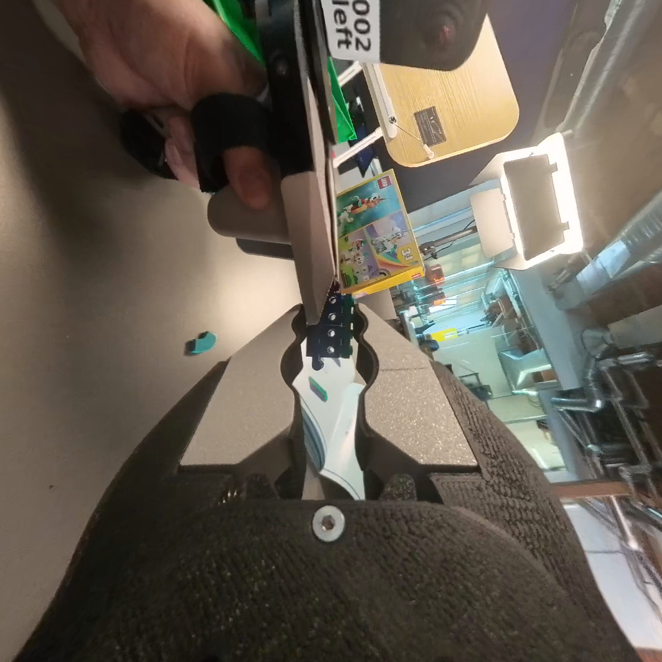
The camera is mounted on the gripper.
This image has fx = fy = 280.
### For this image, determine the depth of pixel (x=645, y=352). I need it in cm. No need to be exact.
Maybe 295 cm.

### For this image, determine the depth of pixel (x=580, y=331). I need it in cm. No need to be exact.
Maybe 424 cm.

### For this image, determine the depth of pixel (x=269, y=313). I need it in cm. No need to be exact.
Maybe 25 cm.

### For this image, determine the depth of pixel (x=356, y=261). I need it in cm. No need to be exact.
Maybe 48 cm.

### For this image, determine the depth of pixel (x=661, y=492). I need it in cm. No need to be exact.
Maybe 342 cm.

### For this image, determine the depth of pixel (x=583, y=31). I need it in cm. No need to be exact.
Maybe 122 cm.

